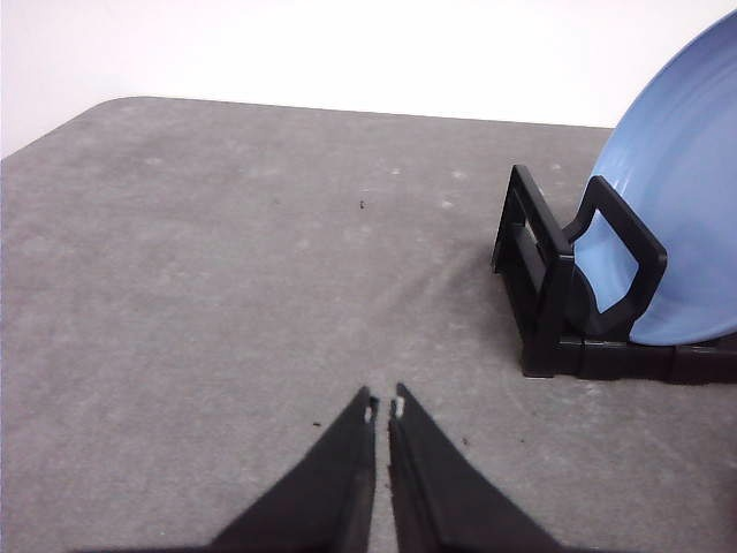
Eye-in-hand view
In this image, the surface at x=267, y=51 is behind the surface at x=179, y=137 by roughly 9.0cm.
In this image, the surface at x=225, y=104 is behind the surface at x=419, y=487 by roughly 63.9cm.
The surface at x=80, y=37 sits 68.8cm from the camera.
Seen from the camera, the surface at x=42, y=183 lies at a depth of 47.8cm.
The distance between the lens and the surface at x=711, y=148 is 33.0cm.
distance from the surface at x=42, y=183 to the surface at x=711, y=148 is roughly 53.7cm
